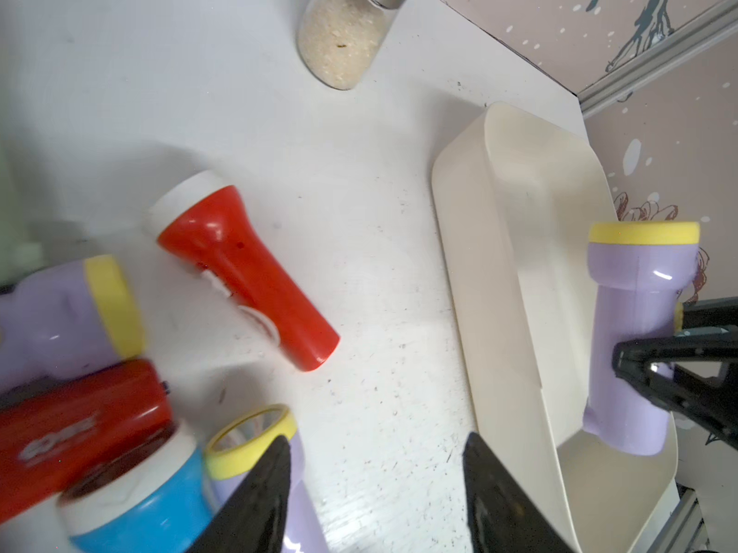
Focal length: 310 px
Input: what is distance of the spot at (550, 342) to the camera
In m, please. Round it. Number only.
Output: 0.38
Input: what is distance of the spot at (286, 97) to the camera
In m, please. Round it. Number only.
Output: 0.24
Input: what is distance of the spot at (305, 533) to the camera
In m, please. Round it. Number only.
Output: 0.16
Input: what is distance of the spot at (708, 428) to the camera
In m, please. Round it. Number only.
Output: 0.14
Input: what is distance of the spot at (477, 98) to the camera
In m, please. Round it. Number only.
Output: 0.40
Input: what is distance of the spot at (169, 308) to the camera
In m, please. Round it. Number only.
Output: 0.18
